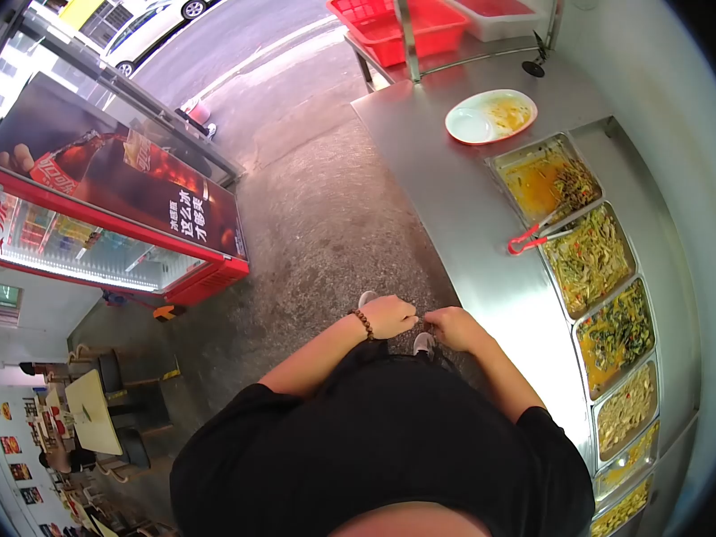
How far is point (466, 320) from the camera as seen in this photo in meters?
0.470

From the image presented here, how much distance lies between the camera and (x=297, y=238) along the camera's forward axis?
5.358 feet

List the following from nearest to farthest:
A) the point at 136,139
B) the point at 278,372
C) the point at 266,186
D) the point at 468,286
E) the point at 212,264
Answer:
the point at 278,372 → the point at 468,286 → the point at 136,139 → the point at 212,264 → the point at 266,186

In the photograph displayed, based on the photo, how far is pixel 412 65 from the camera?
69.3cm

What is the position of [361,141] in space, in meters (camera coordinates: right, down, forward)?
(0.029, -0.839, 1.685)

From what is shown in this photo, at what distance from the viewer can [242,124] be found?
81.02 inches

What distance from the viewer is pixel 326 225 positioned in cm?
160.0

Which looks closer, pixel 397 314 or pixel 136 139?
pixel 397 314

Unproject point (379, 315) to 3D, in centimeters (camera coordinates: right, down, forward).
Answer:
(3.7, 7.9, 46.3)

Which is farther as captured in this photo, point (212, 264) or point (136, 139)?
point (212, 264)

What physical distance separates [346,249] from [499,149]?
3.445ft

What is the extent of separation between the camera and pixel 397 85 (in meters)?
0.784

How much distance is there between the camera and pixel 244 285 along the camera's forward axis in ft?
5.588

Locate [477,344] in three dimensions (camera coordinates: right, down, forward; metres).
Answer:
(0.213, 0.132, 0.440)

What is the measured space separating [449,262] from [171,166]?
1.410 meters

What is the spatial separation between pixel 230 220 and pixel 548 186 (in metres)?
1.710

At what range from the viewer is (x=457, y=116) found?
0.656m

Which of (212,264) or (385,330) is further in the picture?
(212,264)

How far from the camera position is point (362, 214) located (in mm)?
1593

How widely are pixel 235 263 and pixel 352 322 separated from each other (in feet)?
3.993

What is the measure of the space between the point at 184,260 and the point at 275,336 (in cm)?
73.0

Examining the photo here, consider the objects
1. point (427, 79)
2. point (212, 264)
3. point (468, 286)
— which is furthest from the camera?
point (212, 264)

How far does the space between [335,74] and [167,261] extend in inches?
78.01
